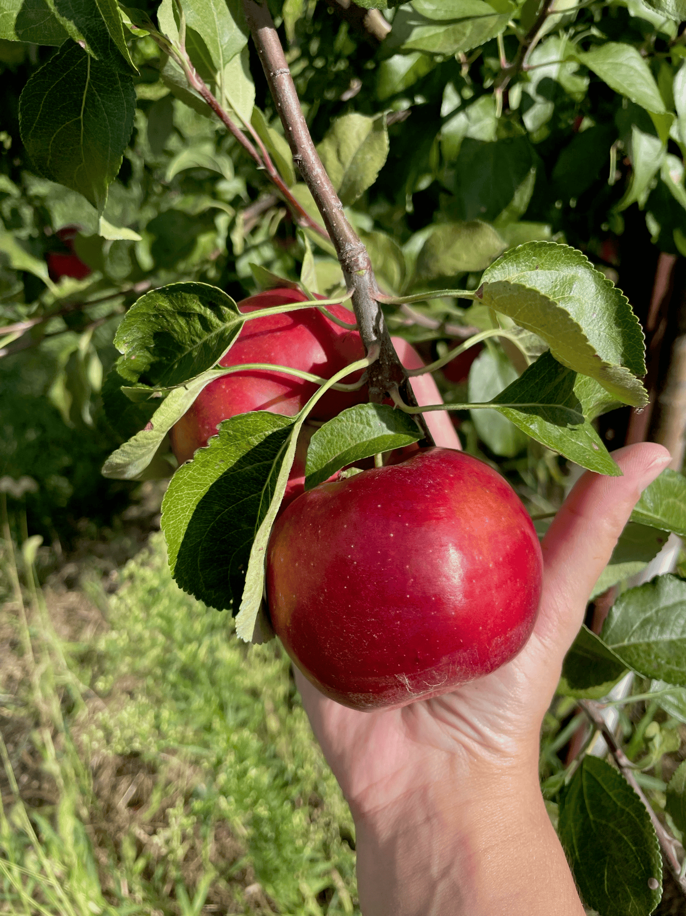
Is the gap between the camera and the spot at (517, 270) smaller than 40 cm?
Yes.
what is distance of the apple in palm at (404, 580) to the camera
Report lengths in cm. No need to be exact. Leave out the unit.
25
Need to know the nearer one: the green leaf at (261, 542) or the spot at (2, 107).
green leaf at (261, 542)
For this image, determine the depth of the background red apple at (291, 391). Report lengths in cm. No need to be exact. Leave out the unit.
29
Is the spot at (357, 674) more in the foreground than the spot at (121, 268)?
Yes.
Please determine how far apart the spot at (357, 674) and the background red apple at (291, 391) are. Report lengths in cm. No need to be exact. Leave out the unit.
9
